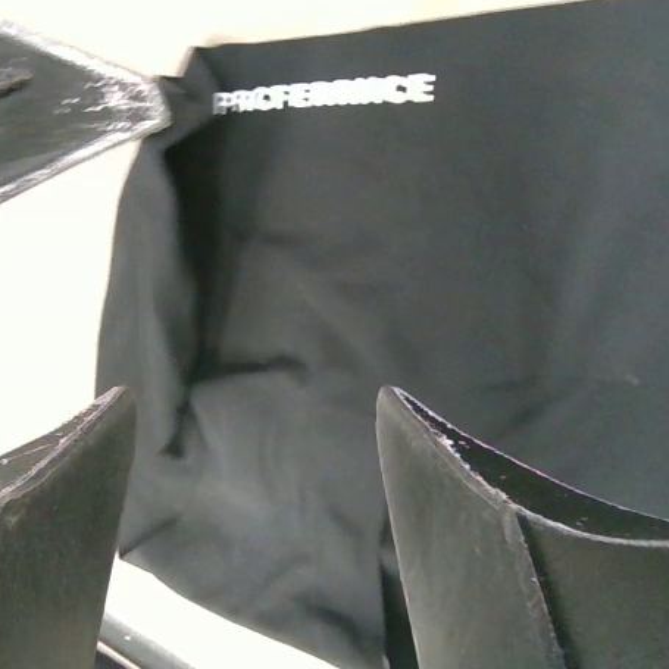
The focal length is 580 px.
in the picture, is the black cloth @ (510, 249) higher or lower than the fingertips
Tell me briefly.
In the picture, the black cloth @ (510, 249) appears higher than the fingertips.
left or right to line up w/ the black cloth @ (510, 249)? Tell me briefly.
Right!
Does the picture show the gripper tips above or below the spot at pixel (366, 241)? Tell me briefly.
In the picture, the gripper tips are below the spot at pixel (366, 241).
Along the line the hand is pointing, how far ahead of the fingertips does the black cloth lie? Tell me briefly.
49mm ahead.
